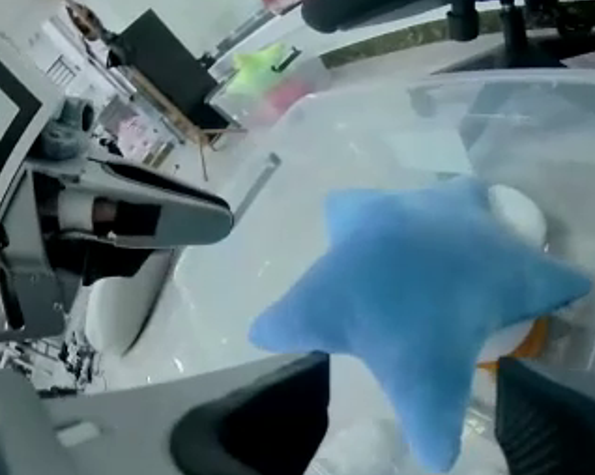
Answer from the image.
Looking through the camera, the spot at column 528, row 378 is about 5.4 cm away.
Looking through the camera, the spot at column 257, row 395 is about 6.7 cm away.
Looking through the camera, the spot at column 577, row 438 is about 3.3 cm away.
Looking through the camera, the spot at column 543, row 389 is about 4.6 cm away.
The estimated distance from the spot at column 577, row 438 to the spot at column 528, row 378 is 2.2 cm.
